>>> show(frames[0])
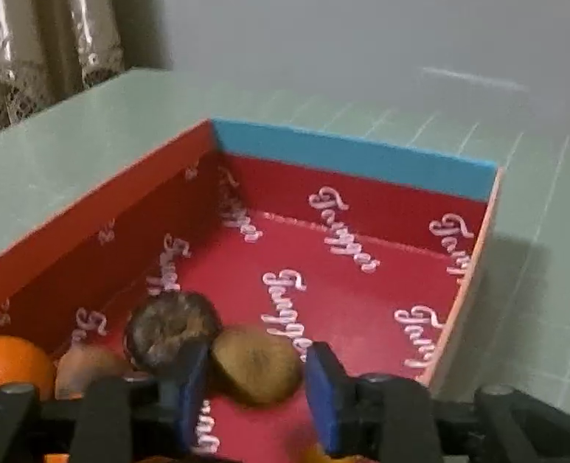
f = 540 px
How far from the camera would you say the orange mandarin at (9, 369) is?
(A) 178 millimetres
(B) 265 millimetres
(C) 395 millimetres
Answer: (A)
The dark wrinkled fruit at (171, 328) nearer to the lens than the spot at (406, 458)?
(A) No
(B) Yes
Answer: (A)
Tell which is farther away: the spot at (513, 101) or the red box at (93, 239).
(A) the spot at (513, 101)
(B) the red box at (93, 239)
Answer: (A)
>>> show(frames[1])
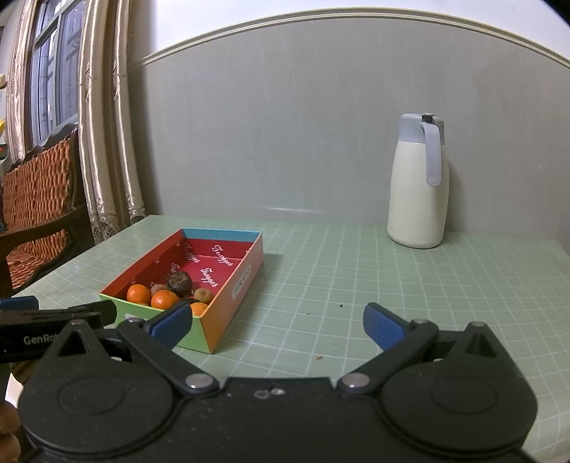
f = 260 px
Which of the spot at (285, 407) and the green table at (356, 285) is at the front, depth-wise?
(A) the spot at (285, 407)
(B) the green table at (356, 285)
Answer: (A)
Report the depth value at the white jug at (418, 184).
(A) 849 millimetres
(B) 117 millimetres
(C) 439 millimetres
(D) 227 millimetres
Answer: (C)
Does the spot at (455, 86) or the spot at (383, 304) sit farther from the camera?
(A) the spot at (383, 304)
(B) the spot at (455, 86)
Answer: (B)
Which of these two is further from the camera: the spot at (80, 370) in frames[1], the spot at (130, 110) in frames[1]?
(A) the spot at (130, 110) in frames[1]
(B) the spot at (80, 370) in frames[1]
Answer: (A)
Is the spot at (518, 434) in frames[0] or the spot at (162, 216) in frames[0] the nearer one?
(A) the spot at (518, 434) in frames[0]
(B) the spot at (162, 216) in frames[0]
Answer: (A)
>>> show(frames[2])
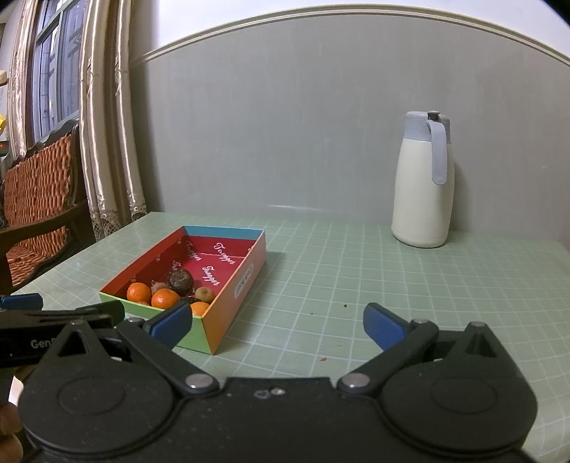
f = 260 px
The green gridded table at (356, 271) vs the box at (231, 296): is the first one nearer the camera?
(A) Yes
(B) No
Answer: (B)
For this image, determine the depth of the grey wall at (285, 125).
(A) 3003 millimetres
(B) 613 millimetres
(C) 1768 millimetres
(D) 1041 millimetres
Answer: (B)
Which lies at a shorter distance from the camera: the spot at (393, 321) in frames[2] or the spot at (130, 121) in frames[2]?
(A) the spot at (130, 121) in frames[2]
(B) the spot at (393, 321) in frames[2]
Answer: (B)
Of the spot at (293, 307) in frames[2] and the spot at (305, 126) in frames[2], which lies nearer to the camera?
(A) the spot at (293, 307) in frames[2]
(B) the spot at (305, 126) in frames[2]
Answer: (A)
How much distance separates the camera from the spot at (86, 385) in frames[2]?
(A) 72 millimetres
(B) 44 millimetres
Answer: (B)
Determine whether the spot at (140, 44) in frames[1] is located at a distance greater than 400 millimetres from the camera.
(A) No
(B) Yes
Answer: (B)
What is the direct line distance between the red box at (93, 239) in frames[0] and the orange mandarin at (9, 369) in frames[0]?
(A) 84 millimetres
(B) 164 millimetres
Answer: (A)
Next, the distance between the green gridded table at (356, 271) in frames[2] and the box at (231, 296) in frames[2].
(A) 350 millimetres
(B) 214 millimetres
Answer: (B)
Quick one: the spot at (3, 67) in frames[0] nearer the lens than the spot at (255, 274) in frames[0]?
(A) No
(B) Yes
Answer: (A)
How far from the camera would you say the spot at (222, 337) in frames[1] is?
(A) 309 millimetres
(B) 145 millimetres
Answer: (A)
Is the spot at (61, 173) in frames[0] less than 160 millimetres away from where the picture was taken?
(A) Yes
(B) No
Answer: (B)
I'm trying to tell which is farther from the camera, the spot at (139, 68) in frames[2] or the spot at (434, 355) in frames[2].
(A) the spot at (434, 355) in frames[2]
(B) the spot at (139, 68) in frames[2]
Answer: (B)
